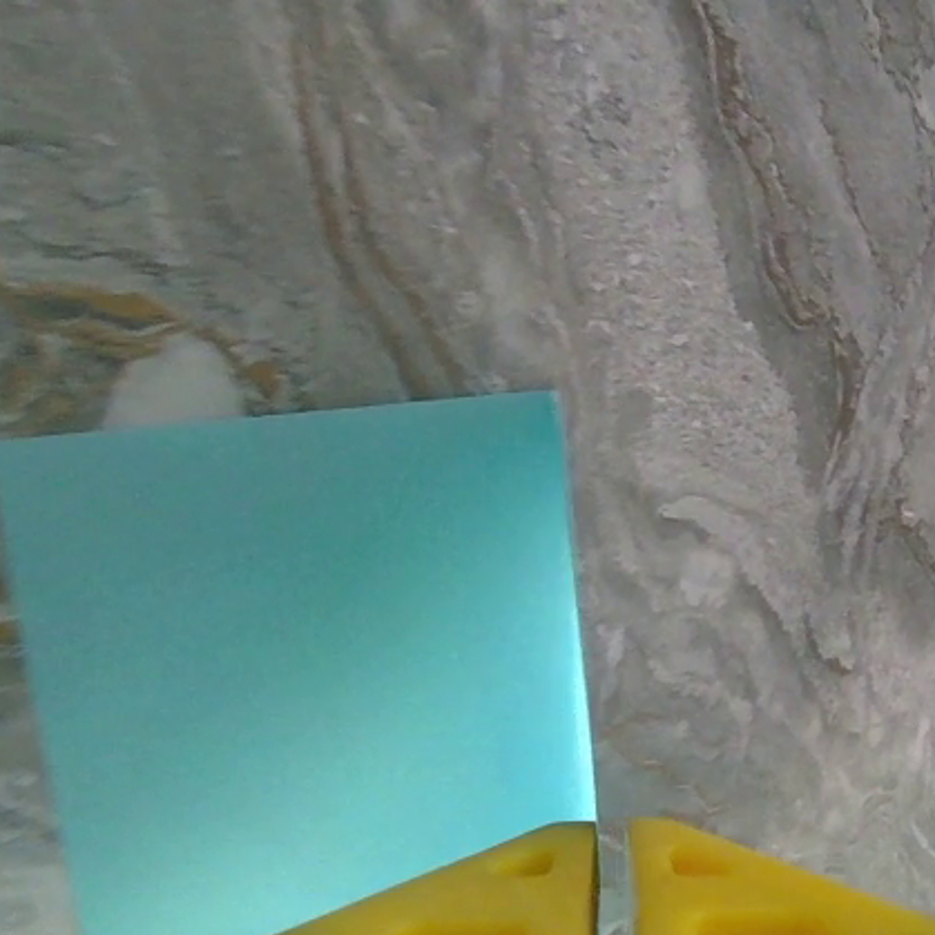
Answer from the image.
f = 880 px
Robot self-check: advance 0.02 meters in gripper direction; still short of the blue paper at (302, 623)? Return a boolean.
Answer:
true
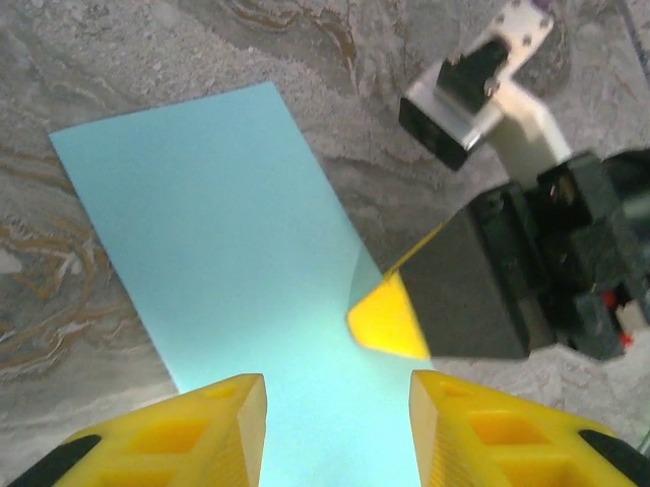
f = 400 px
Robot self-check: advance 0.21 meters in gripper direction; still short of the paper at (231, 240)? Return a boolean.
Answer:
false
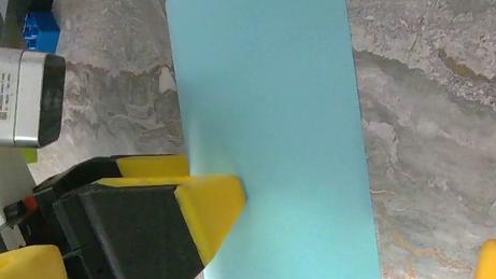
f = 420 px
Robot self-check: advance 0.1 meters in gripper direction; still short of the blue block at (42, 32)? Return a boolean.
Answer:
true
